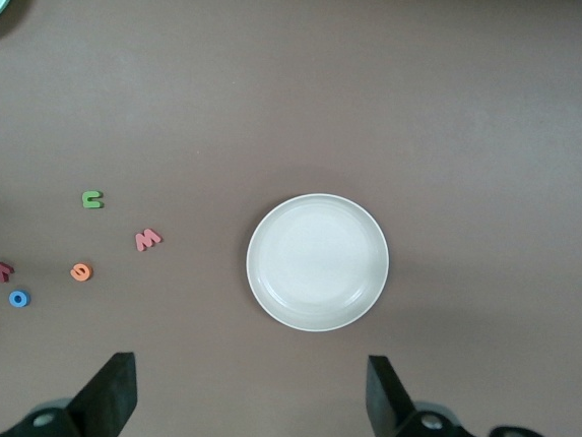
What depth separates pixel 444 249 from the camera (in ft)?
1.889

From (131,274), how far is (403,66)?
1.578 ft

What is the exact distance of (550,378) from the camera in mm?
612

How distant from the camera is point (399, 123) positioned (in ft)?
1.792

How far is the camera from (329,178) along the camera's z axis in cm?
55.4

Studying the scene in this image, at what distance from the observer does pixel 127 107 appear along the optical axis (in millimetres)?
528

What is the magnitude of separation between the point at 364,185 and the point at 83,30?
0.431 m

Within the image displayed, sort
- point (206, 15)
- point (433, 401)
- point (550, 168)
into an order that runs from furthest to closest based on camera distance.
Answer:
1. point (433, 401)
2. point (550, 168)
3. point (206, 15)

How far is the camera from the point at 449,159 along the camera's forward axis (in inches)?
21.91

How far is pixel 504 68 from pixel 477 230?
0.225 metres

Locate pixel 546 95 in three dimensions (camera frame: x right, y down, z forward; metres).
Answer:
(0.354, -0.171, 0.549)

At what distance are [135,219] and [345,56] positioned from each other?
367mm

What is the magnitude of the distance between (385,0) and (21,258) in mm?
621

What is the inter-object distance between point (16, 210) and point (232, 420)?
1.461 feet

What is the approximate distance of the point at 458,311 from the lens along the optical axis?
591 mm

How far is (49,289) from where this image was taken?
562mm

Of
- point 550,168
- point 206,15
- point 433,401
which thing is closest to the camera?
point 206,15

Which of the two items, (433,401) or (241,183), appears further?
(433,401)

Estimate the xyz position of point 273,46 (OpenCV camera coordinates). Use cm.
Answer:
(-2.3, -23.0, 52.4)

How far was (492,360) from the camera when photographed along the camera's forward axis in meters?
0.604

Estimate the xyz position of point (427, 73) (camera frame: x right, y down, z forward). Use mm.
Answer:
(185, -197, 538)

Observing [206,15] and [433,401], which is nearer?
[206,15]

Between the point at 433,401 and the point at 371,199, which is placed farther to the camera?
the point at 433,401
